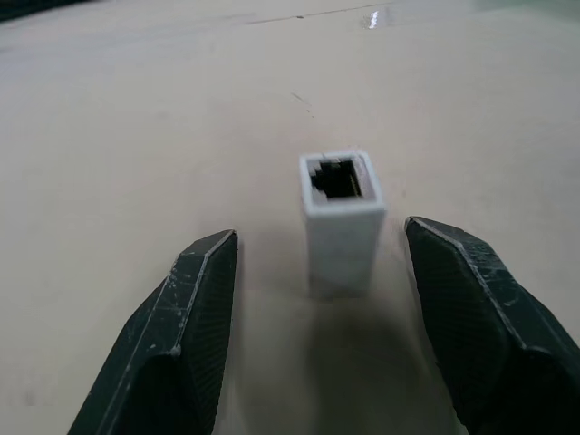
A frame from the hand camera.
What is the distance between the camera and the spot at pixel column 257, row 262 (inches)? Roughly 4.1 inches.
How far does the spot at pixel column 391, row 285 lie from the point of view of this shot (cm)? Roughly 9.7 centimetres.
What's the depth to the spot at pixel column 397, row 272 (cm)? Roughly 9.9 centimetres.
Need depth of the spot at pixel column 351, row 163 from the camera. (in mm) Roughly 86 millimetres.
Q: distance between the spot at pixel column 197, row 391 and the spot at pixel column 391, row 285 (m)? Roughly 0.057 metres.
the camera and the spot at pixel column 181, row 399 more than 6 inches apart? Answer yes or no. No.
